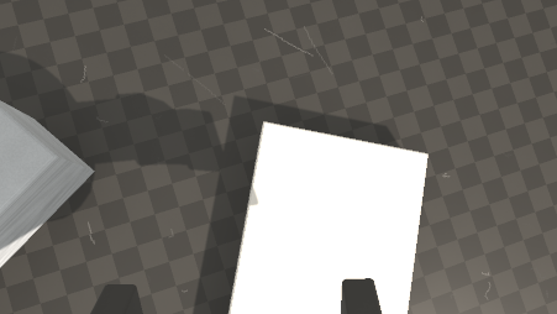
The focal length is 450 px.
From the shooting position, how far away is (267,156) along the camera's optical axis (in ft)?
0.731

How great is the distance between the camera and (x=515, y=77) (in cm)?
27.2

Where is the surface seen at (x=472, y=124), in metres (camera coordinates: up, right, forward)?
(0.019, 0.115, 0.264)

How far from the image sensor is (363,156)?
8.95 inches

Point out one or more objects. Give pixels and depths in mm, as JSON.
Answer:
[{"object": "box", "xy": [319, 242], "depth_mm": 219}]

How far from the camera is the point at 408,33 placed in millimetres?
269

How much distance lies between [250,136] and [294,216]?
0.056m

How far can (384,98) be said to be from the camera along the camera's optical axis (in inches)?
10.30

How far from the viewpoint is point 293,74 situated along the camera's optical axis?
25.9cm

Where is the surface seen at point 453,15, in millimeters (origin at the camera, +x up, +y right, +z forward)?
(85, 106, 274)

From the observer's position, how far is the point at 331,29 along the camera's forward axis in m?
0.265

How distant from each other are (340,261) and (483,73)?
0.482ft

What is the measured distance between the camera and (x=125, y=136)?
0.245 metres

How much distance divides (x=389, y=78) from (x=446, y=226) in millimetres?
91
